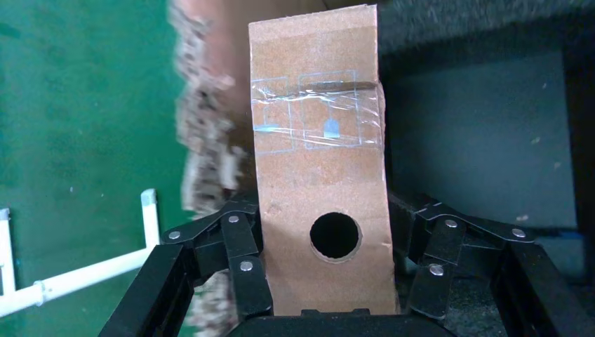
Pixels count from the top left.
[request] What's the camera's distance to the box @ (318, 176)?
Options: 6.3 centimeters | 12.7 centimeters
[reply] 12.7 centimeters
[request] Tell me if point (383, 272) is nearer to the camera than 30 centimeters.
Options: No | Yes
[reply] Yes
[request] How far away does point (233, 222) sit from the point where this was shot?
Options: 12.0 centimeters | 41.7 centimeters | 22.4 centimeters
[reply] 12.0 centimeters
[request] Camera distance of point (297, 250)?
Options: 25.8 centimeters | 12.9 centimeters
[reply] 12.9 centimeters
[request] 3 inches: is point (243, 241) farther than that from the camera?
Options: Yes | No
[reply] Yes
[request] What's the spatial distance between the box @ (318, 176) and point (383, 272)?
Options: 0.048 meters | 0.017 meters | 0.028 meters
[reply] 0.048 meters
